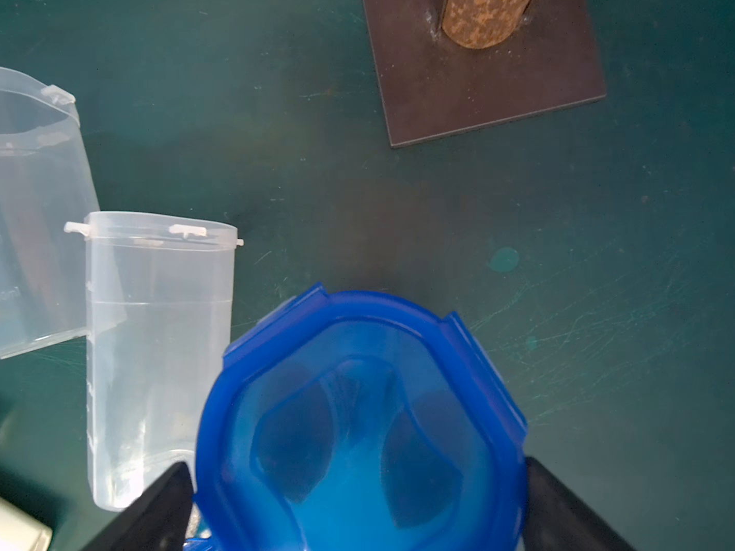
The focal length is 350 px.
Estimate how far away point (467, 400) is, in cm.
9.4
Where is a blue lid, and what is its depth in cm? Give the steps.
Location: (363, 475)
Edge pixels: (197, 450), (521, 450)
Size in pixels = 521 - 197 = 324 px
Real size ≈ 8.7 cm
Depth = focal length * real size / size in pixels = 350 * 8.7 / 324 = 9.4 cm
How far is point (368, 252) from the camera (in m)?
0.24
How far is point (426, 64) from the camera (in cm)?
23.9
